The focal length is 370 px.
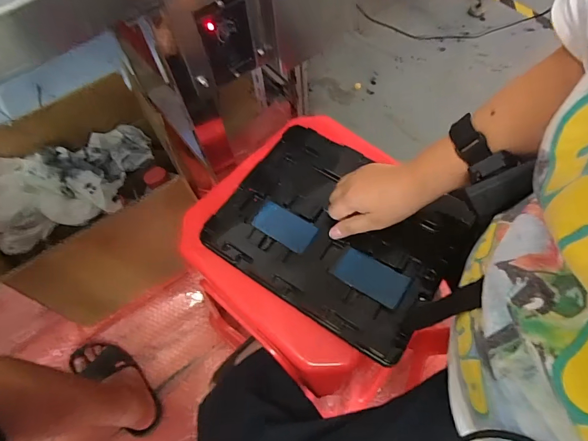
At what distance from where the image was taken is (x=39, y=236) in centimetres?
72.7

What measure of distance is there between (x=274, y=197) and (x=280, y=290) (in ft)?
0.419

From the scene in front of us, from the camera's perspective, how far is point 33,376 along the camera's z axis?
60.0 cm

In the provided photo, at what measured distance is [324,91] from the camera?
4.177ft

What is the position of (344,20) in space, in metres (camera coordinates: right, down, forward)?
(0.184, -0.724, 1.339)

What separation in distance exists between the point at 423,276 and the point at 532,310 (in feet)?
0.697

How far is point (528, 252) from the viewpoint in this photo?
0.249m

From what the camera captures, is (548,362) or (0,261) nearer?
(548,362)

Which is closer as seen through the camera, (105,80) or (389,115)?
(105,80)

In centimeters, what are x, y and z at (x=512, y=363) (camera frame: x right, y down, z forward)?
(13.8, 9.1, 23.5)

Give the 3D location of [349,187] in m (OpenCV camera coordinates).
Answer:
(0.064, -0.039, 0.430)

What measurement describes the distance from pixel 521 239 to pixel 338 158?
288 millimetres

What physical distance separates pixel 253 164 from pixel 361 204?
191 mm

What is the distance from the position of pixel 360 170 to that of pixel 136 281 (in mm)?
639

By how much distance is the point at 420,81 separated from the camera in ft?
4.227

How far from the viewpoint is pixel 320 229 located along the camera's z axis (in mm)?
464

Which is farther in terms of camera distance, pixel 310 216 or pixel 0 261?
pixel 0 261

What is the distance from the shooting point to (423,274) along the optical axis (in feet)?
1.388

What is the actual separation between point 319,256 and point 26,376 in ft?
1.704

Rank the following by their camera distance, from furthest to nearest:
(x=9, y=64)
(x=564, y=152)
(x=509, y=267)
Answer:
(x=9, y=64) → (x=509, y=267) → (x=564, y=152)

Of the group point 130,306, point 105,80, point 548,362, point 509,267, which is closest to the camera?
point 548,362

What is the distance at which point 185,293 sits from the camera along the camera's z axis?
951 millimetres

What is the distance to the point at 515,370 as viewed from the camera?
0.232 metres
